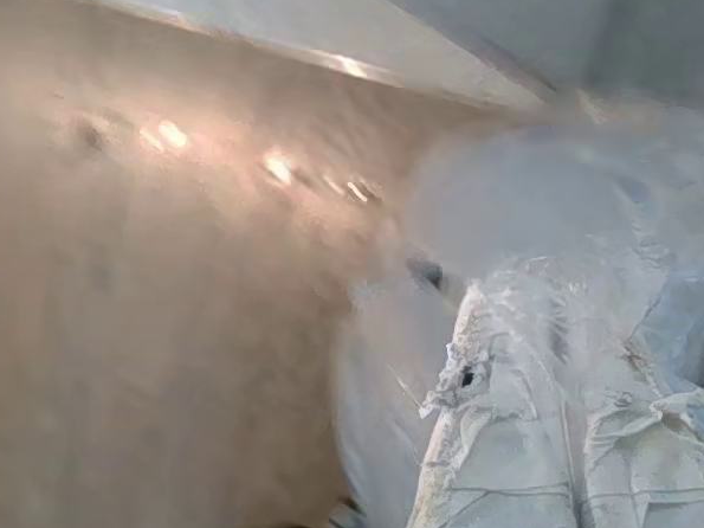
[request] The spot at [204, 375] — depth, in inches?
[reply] 36.5
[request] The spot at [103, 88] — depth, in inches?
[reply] 40.3
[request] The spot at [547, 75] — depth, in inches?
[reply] 27.9
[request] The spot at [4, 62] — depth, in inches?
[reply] 44.3
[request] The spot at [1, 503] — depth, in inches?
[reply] 44.0
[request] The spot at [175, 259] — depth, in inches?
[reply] 37.5
